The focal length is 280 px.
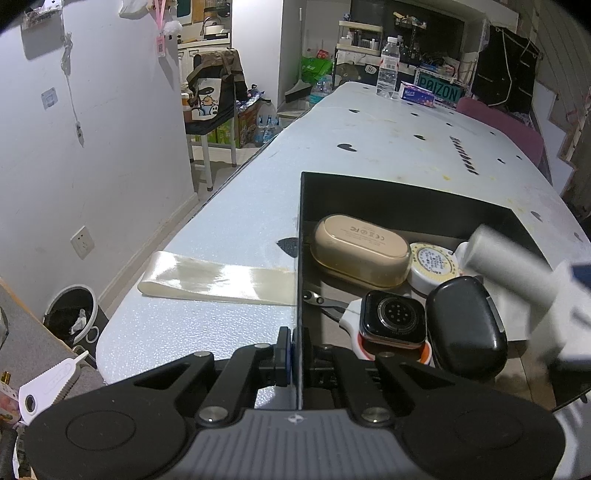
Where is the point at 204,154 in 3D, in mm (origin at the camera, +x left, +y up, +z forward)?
(500, 640, 1386)

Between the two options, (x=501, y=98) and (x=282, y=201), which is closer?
(x=282, y=201)

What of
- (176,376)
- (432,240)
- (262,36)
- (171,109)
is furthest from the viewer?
(262,36)

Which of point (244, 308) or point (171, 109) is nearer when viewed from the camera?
point (244, 308)

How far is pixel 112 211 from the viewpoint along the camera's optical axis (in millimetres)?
890

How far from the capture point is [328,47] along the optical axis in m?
1.76

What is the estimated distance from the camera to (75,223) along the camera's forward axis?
0.73m

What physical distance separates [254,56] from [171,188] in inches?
52.84

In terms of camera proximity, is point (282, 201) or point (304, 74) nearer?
point (282, 201)

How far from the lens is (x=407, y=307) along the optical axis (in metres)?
0.17

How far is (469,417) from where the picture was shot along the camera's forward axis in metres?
0.05

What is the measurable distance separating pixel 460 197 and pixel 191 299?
0.738ft

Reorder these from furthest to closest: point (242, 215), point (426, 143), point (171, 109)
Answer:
point (171, 109) > point (426, 143) > point (242, 215)

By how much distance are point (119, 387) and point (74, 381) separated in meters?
0.38

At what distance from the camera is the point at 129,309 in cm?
17.4

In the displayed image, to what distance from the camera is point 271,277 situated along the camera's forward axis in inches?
8.01

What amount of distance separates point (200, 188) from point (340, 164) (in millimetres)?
1396

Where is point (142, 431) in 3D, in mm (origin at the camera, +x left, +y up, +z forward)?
(34, -36, 47)

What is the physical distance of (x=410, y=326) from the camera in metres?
0.16

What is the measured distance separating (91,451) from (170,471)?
0.02m

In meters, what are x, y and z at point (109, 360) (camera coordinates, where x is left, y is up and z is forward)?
(0.123, -0.060, 0.146)

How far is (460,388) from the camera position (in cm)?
6.2

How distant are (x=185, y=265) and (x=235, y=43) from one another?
2.26m
